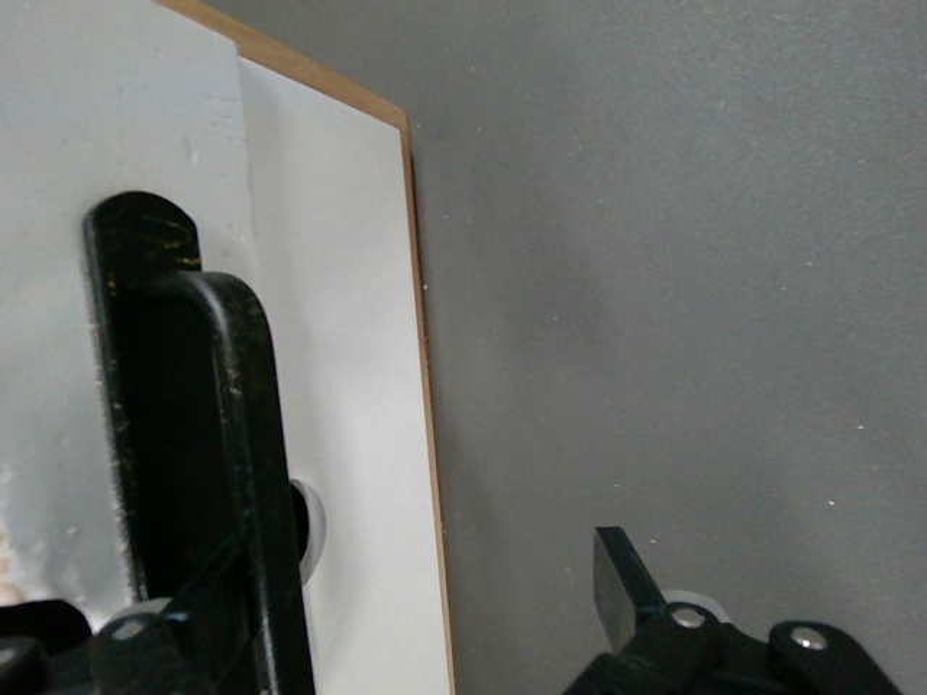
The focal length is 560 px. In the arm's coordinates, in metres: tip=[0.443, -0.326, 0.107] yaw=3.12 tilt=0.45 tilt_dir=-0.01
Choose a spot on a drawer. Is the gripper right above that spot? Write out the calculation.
Drawer: at (342, 362)
Going straight down, the gripper lands at: (552, 461)
Error right in the picture ≈ -0.055 m
Error up in the picture ≈ 0.055 m
Picture right, in the arm's axes = (cos(yaw), sin(yaw)) = (cos(3.12), sin(3.12)) = (-1.000, 0.022)
Picture up, in the arm's axes = (-sin(yaw), cos(yaw)) = (-0.022, -1.000)
Move = error right × picture right + error up × picture up = -0.055 × (-1.000, 0.022) + 0.055 × (-0.022, -1.000) = (0.054, -0.056) m
Goal = tip + move = (0.443, -0.326) + (0.054, -0.056) = (0.497, -0.382) m
Length of the move = √(0.054² + (-0.056)²) = 0.078 m
Lined up (within 0.02 m)? 0.078 ≥ 0.02, so no
